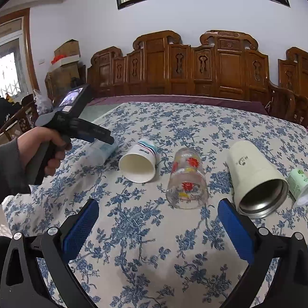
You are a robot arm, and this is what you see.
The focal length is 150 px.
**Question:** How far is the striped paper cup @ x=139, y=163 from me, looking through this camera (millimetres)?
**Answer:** 279 millimetres

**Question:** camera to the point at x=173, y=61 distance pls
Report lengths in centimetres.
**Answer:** 116.7 centimetres

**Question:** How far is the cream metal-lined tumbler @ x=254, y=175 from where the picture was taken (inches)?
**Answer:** 6.5 inches

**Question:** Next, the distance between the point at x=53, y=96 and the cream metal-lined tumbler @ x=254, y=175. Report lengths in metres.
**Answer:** 2.131 metres

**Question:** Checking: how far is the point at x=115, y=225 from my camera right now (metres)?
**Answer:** 0.219 metres

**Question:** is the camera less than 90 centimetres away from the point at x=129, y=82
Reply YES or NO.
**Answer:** NO

